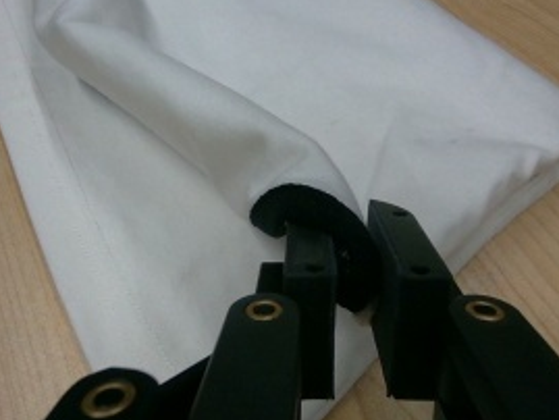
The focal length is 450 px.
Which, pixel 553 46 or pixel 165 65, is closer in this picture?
pixel 165 65

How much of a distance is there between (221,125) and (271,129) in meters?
0.014

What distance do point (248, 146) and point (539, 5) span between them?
0.215 meters

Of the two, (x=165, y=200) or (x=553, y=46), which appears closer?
(x=165, y=200)

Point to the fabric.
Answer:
(281, 84)

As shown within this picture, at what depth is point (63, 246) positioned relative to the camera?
154mm

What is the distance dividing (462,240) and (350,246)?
5.5cm

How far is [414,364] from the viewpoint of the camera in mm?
75

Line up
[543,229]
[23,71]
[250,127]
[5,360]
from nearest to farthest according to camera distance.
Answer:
[250,127], [5,360], [543,229], [23,71]

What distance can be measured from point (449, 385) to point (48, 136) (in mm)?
173

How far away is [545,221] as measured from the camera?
15.9 centimetres

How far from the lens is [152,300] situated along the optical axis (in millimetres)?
140

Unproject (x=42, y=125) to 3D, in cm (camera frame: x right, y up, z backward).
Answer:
(-9.5, 3.4, -18.6)

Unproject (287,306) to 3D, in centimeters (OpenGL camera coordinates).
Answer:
(0.1, -1.5, -7.1)

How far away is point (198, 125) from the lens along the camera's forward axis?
119 millimetres

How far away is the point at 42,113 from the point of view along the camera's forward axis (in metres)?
0.189

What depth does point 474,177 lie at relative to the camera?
0.414ft

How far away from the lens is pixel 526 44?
0.214m
